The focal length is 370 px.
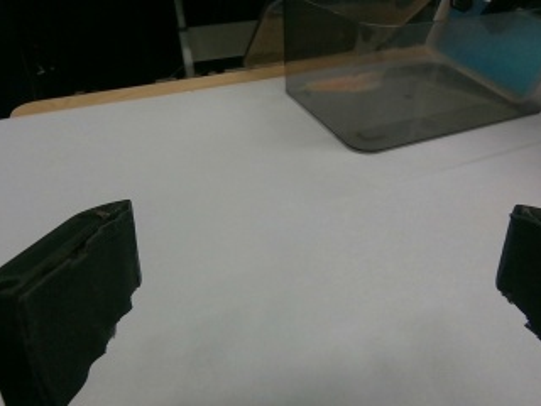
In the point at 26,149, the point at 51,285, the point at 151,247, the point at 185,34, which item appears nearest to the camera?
the point at 51,285

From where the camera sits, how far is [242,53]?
1.76 meters

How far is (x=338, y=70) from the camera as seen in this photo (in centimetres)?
29.0

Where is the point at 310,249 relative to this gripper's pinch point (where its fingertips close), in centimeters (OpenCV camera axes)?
(1.0, 2.0, 10.8)

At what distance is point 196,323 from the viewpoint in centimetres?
18.4

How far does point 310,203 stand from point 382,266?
0.07 m

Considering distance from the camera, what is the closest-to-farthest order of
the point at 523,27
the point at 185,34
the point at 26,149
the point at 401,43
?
the point at 401,43
the point at 523,27
the point at 26,149
the point at 185,34

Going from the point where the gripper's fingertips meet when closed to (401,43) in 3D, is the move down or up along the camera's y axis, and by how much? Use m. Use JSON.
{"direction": "up", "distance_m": 0.117}

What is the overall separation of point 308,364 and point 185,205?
0.460 feet

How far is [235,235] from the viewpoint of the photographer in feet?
0.76

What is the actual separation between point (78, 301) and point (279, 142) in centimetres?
26.7

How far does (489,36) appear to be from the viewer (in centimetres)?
27.2

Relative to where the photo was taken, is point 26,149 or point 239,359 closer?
point 239,359

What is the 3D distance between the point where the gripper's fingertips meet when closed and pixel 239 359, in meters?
0.09

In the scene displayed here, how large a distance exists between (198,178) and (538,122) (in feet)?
1.05

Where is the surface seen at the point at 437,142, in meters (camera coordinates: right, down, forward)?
(0.145, -0.052, 0.314)

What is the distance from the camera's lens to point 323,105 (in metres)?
0.33

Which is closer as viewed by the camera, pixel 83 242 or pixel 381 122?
pixel 83 242

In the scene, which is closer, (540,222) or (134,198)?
(540,222)

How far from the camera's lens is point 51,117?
1.241 ft

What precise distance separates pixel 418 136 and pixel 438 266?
14.1 centimetres

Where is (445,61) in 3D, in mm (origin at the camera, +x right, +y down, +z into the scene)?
(132, -107, 271)

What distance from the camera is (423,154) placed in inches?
11.75

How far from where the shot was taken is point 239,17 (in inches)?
66.35

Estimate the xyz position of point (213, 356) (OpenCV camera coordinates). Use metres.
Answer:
(-0.026, 0.071, 0.171)

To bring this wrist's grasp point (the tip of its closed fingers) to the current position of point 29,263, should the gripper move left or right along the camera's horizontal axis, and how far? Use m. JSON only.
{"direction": "left", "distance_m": 0.054}

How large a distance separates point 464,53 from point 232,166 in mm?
198
